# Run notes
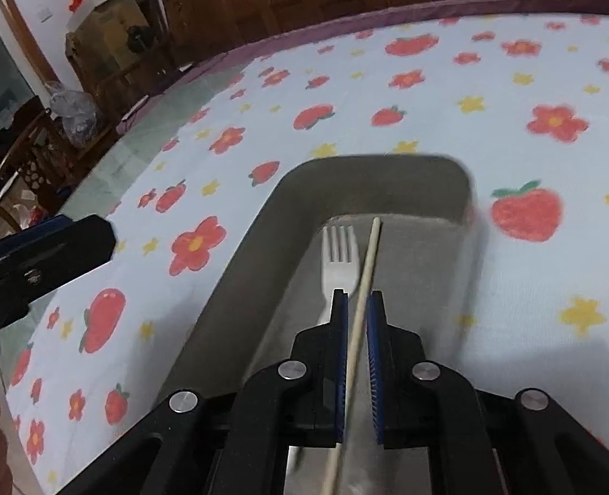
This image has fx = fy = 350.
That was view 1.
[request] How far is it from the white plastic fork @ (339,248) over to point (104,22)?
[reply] 76.8 inches
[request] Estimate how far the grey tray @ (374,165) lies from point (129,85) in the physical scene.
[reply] 69.6 inches
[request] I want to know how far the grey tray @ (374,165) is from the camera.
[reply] 8.0 inches
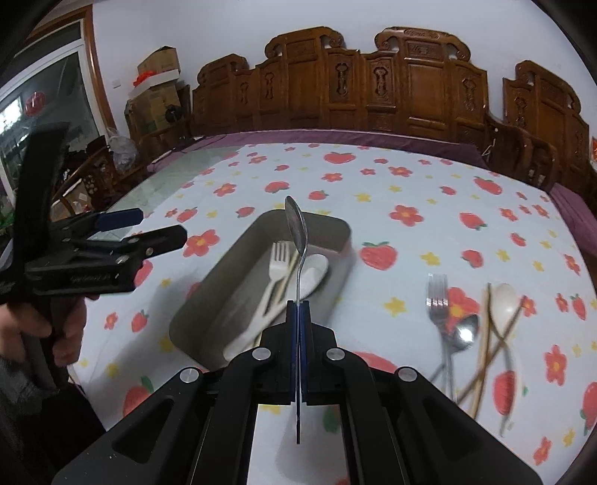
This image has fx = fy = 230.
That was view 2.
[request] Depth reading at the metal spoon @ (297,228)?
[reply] 5.9 inches
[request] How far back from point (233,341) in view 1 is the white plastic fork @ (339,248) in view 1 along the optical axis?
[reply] 1.2 inches
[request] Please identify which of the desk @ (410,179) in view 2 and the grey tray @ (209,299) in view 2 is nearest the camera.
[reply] The grey tray
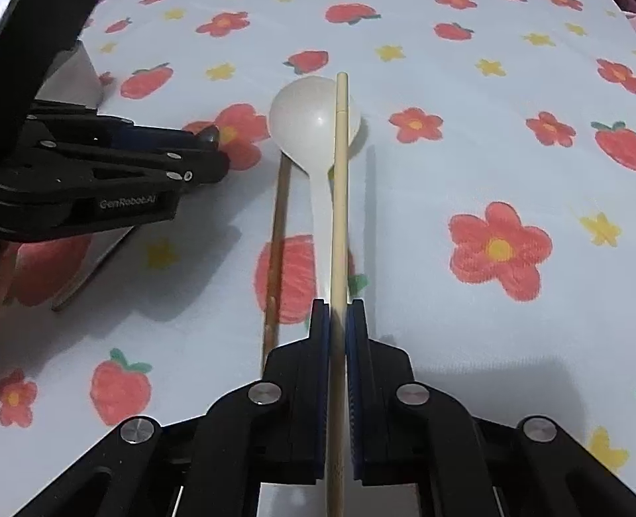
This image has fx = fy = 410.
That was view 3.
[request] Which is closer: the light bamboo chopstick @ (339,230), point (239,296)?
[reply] The light bamboo chopstick @ (339,230)
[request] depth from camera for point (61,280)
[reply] 8.1 inches
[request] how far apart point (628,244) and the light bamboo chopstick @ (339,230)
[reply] 6.7 inches
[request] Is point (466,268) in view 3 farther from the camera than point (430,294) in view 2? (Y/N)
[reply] N
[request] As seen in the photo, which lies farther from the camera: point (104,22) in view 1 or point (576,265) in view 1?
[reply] Point (104,22) in view 1
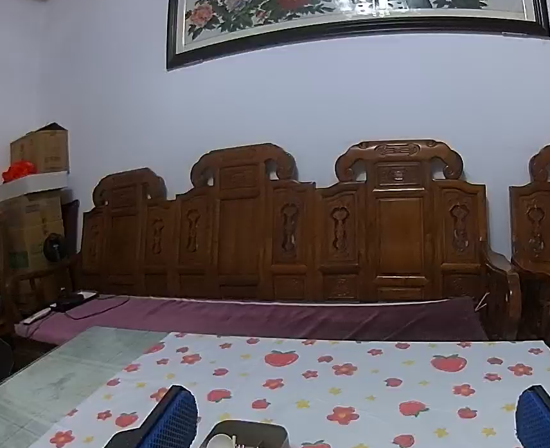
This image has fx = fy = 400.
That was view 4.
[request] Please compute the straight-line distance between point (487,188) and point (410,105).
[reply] 18.4 inches
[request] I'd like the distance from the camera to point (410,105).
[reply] 60.3 inches
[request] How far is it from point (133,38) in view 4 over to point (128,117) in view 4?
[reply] 18.4 inches
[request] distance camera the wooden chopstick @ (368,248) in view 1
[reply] 8.7 inches
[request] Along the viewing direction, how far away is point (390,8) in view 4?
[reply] 59.0 inches
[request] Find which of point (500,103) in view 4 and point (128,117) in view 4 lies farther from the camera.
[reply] Point (128,117) in view 4
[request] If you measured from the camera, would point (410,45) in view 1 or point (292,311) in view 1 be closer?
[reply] Point (292,311) in view 1
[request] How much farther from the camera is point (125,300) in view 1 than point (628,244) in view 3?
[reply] 5.5 inches
